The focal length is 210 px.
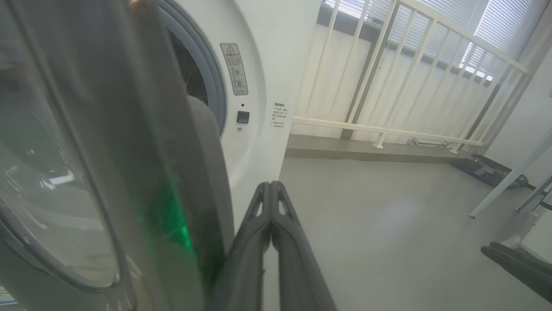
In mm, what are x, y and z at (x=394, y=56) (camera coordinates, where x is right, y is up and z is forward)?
(789, 630, 1380)

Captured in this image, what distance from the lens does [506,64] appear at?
163.8cm

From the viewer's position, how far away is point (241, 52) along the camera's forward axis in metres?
0.33

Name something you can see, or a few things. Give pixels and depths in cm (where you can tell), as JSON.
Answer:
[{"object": "white railing", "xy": [388, 87], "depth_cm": 147.4}, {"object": "table leg", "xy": [509, 181]}]

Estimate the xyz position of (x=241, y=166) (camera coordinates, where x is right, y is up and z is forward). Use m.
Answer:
(-0.064, -0.029, 0.411)

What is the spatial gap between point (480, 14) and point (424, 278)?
1.81 meters

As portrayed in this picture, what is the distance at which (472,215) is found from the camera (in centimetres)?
110.3

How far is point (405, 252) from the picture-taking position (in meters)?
0.79

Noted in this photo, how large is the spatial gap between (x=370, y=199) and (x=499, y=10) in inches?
67.38

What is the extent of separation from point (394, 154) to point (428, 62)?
0.69 meters

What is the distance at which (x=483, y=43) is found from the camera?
4.926ft

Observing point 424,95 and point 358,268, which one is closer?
point 358,268

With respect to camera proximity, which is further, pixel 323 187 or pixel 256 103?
pixel 323 187

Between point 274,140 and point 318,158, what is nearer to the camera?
point 274,140

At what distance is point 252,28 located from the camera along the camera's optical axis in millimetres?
309

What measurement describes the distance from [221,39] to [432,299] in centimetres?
89.4

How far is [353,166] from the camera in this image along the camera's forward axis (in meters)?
1.43

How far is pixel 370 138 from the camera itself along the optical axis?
176.0cm
